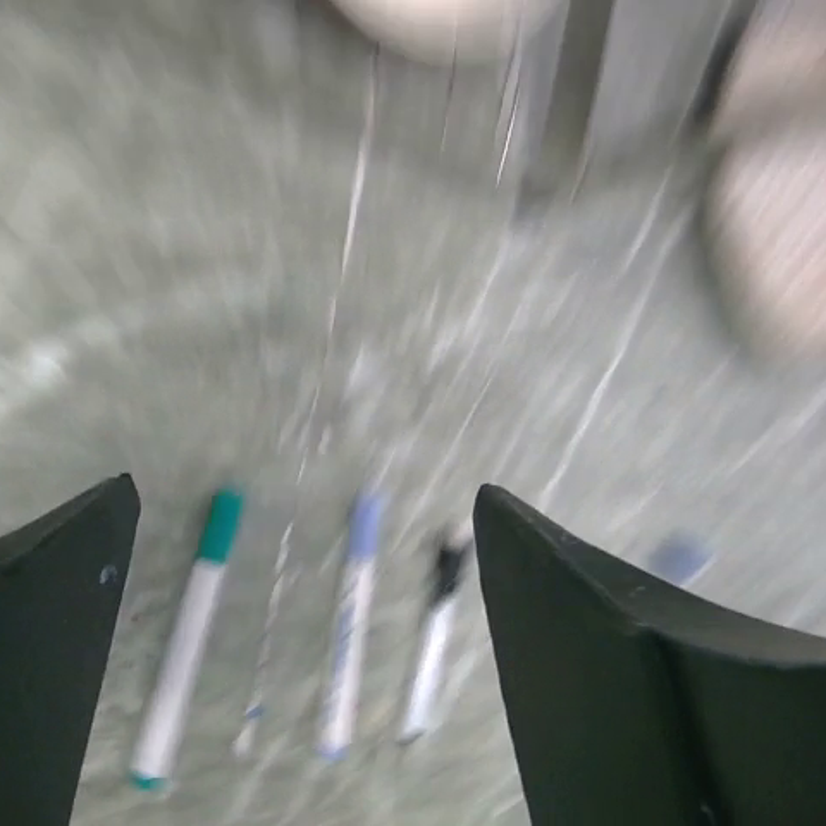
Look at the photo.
(1) After a 90-degree clockwise rotation of the image, is the teal cap at pixel [226, 508] positioned below or above the white pen at pixel [456, 546]?
Solution: above
(2) Suppose a sheet of paper hides the photo's right half. Would most of the teal cap at pixel [226, 508] be hidden?
Solution: no
(3) To come at the white pen at pixel [456, 546] from its side facing the gripper, should you approach it from its right or left, in the camera's view?
Solution: left
